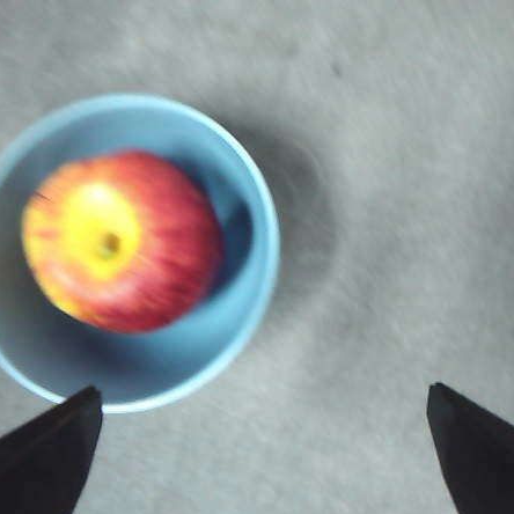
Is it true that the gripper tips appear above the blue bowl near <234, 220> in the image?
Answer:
no
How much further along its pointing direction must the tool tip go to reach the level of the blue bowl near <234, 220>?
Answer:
0.127 metres
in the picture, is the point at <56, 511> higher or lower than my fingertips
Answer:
lower
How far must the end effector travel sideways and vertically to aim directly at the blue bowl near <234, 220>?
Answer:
left by 0.015 metres, then up by 0.010 metres
